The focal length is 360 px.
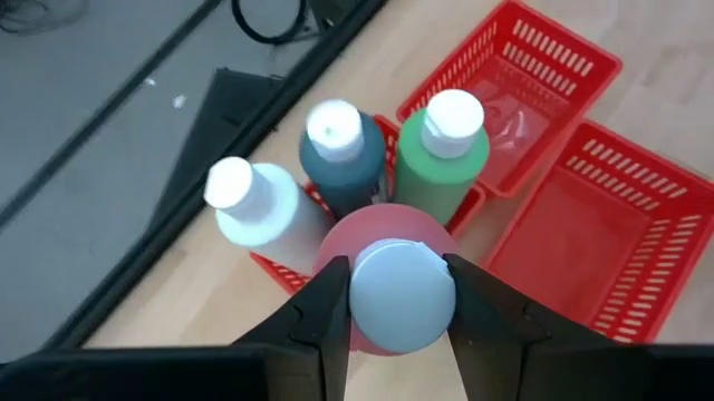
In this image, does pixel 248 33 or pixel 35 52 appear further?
pixel 35 52

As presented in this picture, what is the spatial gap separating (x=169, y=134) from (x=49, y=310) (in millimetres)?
745

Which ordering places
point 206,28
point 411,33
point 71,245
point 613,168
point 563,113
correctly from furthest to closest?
point 206,28
point 71,245
point 411,33
point 563,113
point 613,168

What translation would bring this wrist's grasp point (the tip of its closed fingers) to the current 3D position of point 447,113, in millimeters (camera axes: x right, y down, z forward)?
(31, -61, 58)

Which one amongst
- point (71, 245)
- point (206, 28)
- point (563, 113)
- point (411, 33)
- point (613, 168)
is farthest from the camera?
point (206, 28)

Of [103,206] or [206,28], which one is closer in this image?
[103,206]

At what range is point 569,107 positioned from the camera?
324 mm

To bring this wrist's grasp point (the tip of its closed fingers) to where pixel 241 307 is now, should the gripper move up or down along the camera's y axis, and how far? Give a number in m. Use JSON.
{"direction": "down", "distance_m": 0.073}

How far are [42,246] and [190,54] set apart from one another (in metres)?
0.921

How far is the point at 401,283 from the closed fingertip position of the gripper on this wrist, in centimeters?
2.3

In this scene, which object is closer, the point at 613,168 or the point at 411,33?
the point at 613,168

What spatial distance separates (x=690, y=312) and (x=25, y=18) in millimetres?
2421

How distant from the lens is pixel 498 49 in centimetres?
34.3

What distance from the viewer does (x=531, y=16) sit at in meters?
0.301

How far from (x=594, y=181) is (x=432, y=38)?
206 mm

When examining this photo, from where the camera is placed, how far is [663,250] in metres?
0.263

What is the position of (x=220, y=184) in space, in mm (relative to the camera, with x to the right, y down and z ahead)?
(-66, -9, 171)

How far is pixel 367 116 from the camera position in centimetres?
20.3

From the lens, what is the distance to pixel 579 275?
0.290 meters

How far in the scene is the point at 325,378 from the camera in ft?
0.213

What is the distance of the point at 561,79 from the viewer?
1.055 feet

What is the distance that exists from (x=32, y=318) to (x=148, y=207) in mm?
542

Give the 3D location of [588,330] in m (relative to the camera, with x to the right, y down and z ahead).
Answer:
(0.040, 0.022, 0.062)

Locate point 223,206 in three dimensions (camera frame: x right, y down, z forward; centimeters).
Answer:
(-6.3, 0.1, 16.7)

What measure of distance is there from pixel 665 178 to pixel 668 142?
2.93 inches

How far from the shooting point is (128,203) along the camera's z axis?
4.359 ft

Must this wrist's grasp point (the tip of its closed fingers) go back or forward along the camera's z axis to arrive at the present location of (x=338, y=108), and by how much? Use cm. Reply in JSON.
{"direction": "forward", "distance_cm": 6.8}
